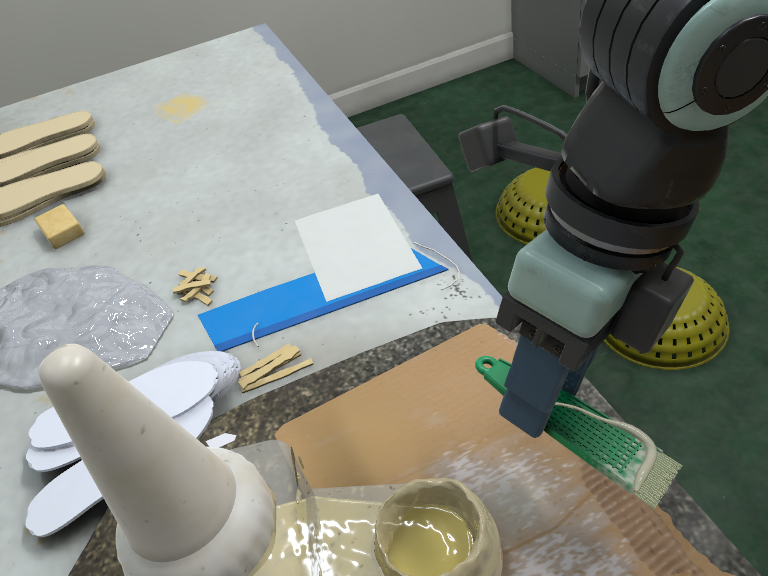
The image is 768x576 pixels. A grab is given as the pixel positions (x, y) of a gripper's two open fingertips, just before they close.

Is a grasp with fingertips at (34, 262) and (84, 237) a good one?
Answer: No

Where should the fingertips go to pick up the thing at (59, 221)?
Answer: [[38, 242], [84, 218]]

